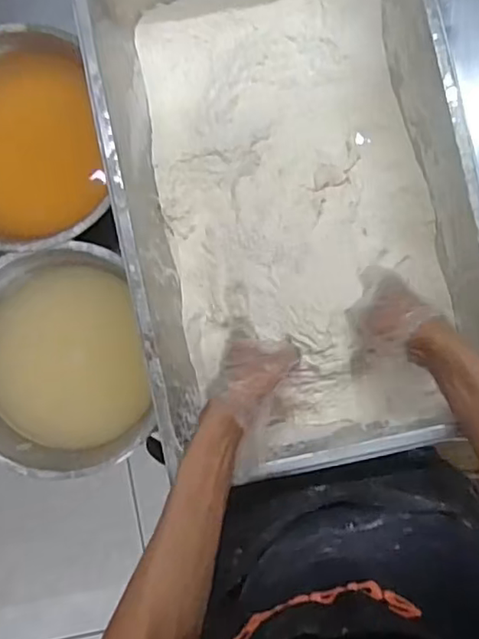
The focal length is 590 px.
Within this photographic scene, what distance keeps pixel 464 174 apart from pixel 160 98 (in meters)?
0.35

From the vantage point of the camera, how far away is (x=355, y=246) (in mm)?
609

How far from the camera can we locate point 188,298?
25.51 inches

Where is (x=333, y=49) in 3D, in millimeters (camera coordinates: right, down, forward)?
(110, -316, 659)

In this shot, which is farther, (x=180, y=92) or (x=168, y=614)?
(x=180, y=92)

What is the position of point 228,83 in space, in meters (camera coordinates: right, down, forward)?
(-0.010, -0.263, 0.645)

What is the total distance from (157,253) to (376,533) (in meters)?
0.33

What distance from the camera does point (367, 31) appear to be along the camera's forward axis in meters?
0.65

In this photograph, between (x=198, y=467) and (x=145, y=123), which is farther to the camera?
(x=145, y=123)

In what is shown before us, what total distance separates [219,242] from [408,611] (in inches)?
16.24

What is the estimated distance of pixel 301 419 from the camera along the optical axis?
61.6cm

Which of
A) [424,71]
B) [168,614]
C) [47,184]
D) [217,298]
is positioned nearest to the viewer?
[168,614]

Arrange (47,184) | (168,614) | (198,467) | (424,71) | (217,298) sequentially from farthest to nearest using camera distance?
(47,184) → (217,298) → (424,71) → (198,467) → (168,614)

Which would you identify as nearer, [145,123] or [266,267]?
[266,267]

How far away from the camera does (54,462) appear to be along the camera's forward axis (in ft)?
2.06

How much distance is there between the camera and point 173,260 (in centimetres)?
63.9

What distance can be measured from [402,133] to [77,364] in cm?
44.5

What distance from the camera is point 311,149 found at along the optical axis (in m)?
0.65

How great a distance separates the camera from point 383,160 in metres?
0.64

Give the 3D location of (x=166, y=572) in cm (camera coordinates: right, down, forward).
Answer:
(-5.0, 18.0, 44.1)

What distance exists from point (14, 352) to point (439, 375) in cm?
42.9

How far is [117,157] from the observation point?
0.55 metres

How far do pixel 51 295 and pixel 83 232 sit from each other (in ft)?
0.24
